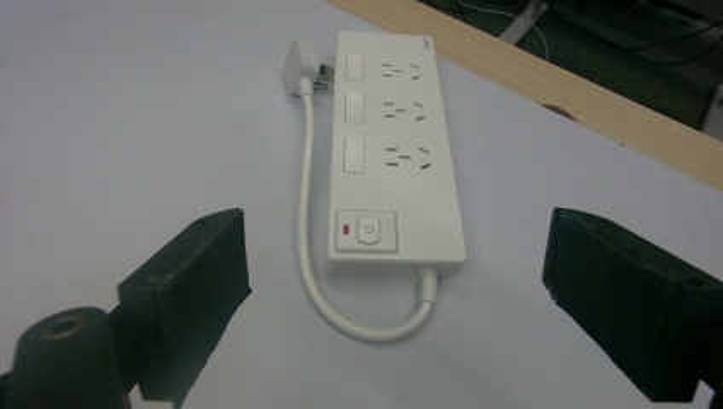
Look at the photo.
Prompt: To move the view from the power strip seen at (394, 220) over to the wooden strip seen at (647, 132), should the frame pan right or left?
Response: right

Prompt: If a lidar swept both from the same distance, which of the plug seen at (302, 65) or the power strip seen at (394, 220) would it hit with fewer beams?
Response: the plug

Prompt: Switching sharp focus from the wooden strip seen at (647, 132) to the power strip seen at (394, 220), should the focus distance move nearer or farther?
Response: nearer

Prompt: With x counting up from the image's left edge, would assigning the wooden strip seen at (647, 132)'s x to the plug seen at (302, 65) by mistake give an x that is too small or too large?
Response: too large

Prompt: If a gripper carried one of them right in front of its camera, which would leave less of the scene visible, the plug seen at (302, 65) or the power strip seen at (394, 220)?
Response: the power strip

Prompt: For an observer way out past the power strip seen at (394, 220) and the wooden strip seen at (647, 132), facing the camera, which would be the background object, the power strip seen at (394, 220) or the wooden strip seen at (647, 132)?
Response: the power strip

